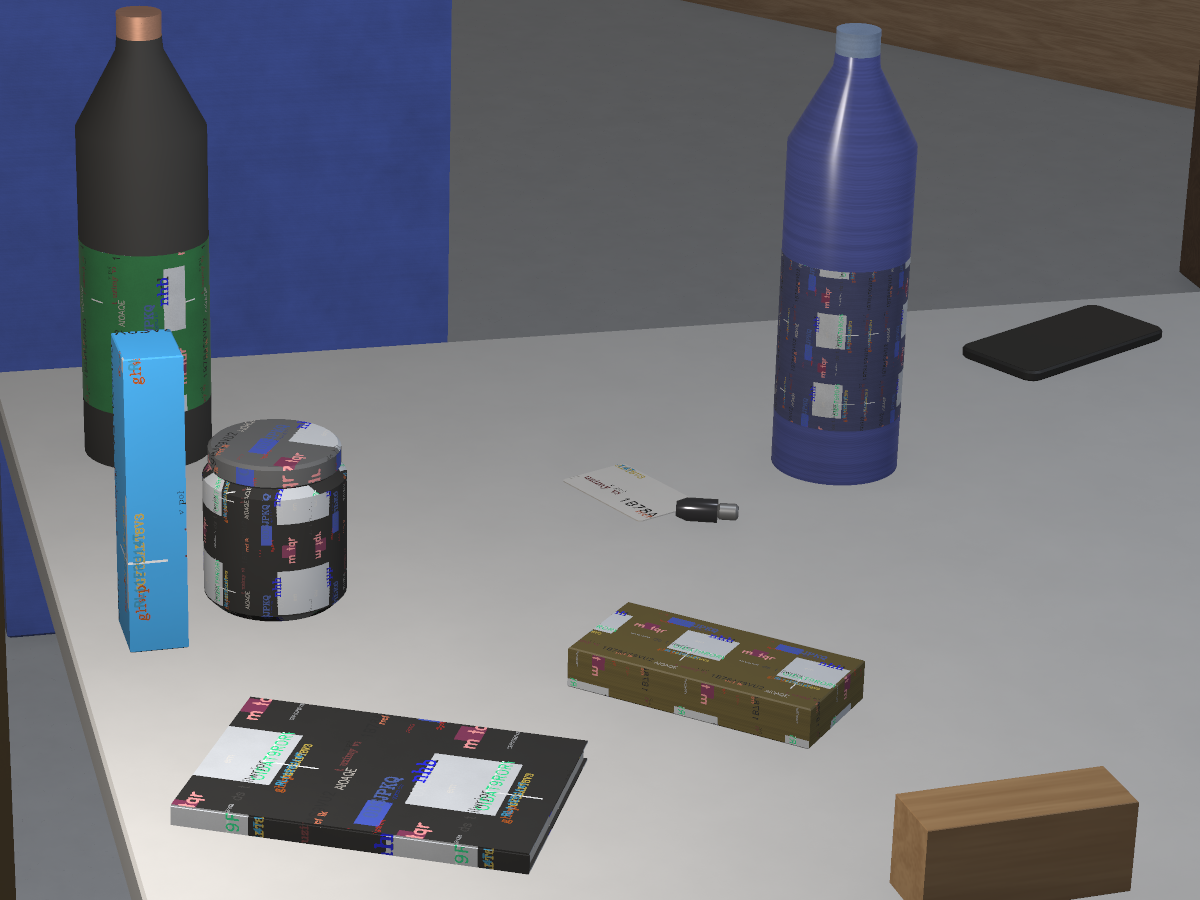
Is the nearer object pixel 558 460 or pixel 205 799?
pixel 205 799

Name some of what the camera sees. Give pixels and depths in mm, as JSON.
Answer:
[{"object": "plug", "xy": [705, 510], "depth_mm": 2300}, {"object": "book", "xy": [383, 784], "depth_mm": 1925}]

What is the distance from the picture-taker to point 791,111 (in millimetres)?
5838

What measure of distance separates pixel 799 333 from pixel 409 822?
1.939 feet

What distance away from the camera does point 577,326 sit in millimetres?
4837

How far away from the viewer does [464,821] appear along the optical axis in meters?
1.888

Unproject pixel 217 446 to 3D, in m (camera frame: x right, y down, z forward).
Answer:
(-0.236, -0.002, 2.134)

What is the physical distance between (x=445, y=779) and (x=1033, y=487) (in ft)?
2.008

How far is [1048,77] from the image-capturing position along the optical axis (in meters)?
6.068

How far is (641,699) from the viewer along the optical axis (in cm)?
205.1

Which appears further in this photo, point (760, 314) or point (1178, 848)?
point (760, 314)

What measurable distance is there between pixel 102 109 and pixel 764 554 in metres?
0.527

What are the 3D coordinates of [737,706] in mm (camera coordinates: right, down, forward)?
(80, 150, 2019)

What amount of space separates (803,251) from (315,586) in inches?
16.66

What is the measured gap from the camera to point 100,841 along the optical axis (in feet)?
11.256

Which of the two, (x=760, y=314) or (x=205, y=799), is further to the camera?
(x=760, y=314)

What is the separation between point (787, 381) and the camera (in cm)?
236.7

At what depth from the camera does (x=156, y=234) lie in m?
2.302
